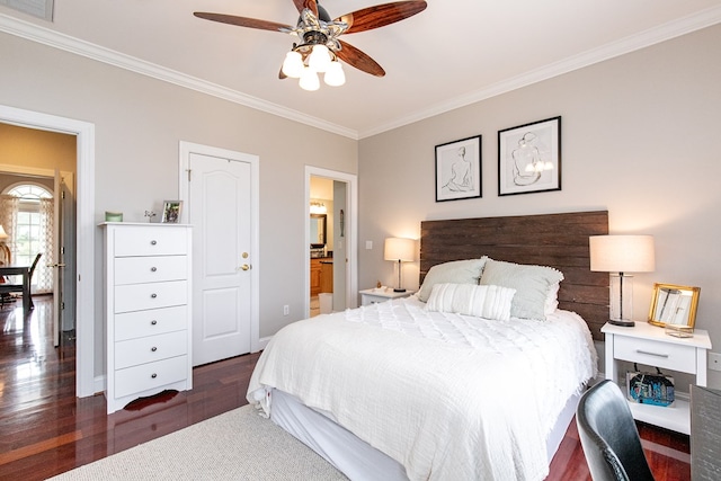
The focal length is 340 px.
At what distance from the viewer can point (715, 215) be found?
2.26 meters

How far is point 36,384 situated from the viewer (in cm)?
280

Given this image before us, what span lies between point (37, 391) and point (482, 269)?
3.74m

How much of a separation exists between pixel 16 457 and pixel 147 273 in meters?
1.22

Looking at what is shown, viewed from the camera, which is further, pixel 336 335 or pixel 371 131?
pixel 371 131

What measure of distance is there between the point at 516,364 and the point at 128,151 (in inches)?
128

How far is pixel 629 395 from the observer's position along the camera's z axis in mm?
2316

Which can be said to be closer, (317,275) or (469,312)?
(469,312)

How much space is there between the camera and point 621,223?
8.60 ft

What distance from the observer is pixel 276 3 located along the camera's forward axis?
2150 millimetres

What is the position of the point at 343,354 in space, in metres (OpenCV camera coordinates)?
(-0.09, 0.59, 1.74)

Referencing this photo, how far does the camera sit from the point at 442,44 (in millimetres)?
2598

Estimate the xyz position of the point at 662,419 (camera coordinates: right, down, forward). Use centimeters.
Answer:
(185, 110, 207)

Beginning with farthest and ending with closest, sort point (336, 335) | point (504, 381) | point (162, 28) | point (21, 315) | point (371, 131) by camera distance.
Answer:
point (21, 315)
point (371, 131)
point (162, 28)
point (336, 335)
point (504, 381)

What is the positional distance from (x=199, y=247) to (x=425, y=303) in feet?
7.20

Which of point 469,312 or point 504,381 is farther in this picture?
point 469,312

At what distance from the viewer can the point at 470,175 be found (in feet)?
11.5

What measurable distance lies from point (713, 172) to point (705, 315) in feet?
3.16

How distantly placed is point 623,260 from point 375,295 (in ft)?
7.49

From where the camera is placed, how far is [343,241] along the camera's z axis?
16.7 ft

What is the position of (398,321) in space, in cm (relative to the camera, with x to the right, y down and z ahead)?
(25, 53, 223)

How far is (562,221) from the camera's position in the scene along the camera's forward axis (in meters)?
2.85

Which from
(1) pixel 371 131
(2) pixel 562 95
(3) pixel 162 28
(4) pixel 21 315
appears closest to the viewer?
(3) pixel 162 28
